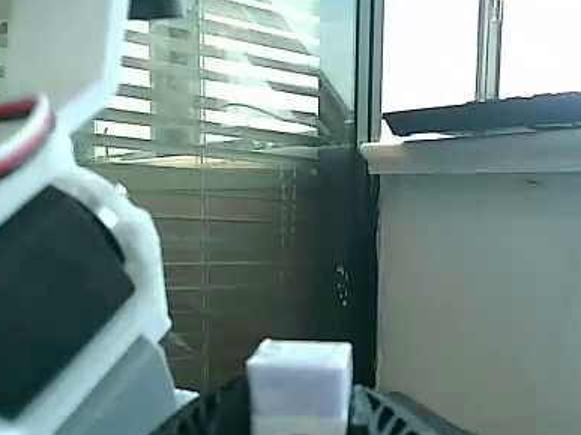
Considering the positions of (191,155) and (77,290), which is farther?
(191,155)

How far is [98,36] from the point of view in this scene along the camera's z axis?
127 mm

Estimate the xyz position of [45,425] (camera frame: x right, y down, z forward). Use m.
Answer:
(-0.039, 0.034, 0.110)

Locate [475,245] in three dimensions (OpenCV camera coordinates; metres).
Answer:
(0.161, 0.024, 0.582)

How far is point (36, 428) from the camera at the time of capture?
10.9 centimetres

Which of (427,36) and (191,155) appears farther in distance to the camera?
(427,36)

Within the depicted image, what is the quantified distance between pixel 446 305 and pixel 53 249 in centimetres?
54.7

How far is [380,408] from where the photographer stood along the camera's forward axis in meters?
0.117

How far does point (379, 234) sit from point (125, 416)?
1.954 feet

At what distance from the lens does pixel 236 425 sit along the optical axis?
0.375 ft

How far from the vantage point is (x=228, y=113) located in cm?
66.5

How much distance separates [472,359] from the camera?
590mm

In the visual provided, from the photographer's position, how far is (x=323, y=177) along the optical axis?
71.6 centimetres

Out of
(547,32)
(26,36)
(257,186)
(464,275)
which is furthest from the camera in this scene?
(547,32)

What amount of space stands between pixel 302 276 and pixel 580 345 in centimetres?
30.1

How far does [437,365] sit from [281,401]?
1.807 ft

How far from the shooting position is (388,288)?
2.289ft

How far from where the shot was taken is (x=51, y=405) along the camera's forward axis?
0.364 feet

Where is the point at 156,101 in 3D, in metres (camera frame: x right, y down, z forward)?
(-0.120, -0.104, 0.631)

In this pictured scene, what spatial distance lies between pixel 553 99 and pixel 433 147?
0.433ft

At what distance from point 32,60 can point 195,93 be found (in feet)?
1.709

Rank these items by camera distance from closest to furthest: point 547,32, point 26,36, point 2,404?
1. point 2,404
2. point 26,36
3. point 547,32

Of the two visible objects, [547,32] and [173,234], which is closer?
[173,234]
